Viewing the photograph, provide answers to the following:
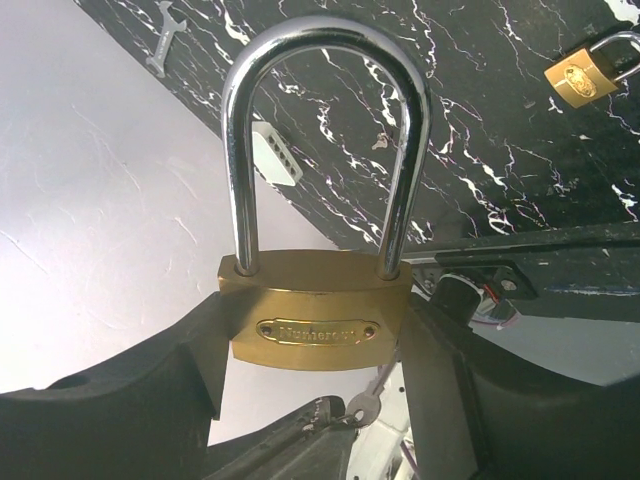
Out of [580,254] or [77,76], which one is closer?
[580,254]

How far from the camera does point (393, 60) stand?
0.091 metres

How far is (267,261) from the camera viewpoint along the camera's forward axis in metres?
0.138

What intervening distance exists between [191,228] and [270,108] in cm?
29.5

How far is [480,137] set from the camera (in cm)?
39.0

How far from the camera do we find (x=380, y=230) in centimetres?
65.0

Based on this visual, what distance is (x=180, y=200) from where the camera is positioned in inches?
29.56

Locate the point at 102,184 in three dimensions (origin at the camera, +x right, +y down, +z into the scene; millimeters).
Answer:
(-348, -89, 695)

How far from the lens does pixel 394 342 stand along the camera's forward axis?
14.2 centimetres

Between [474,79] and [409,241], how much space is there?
12.27 inches

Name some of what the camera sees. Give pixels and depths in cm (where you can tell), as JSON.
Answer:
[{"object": "large brass padlock", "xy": [316, 324], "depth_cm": 13.3}, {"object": "wrench", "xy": [164, 34], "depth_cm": 55.3}, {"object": "black marbled table", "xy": [499, 131], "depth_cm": 37.2}, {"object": "smaller brass padlock", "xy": [583, 79], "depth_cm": 28.3}, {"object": "small metal key", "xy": [364, 405]}]

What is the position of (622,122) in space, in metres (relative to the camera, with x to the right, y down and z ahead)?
(0.214, -0.083, 0.302)

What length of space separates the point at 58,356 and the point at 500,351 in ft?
2.379

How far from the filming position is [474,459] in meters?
0.072

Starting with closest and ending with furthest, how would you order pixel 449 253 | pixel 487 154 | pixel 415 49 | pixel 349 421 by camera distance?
pixel 349 421 → pixel 415 49 → pixel 487 154 → pixel 449 253

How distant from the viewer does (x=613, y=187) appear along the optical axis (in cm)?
34.9

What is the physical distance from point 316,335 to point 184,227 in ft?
2.161

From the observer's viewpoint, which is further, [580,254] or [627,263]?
[580,254]
